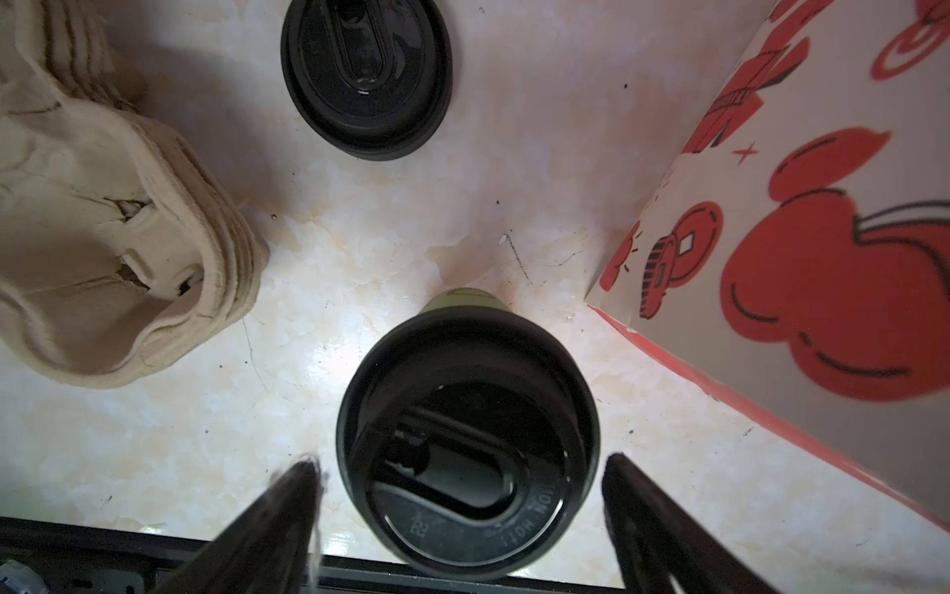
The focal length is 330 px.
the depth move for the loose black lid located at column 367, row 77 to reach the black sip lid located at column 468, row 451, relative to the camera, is closer
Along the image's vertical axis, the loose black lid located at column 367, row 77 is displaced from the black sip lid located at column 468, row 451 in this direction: up.
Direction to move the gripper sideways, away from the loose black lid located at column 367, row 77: right.
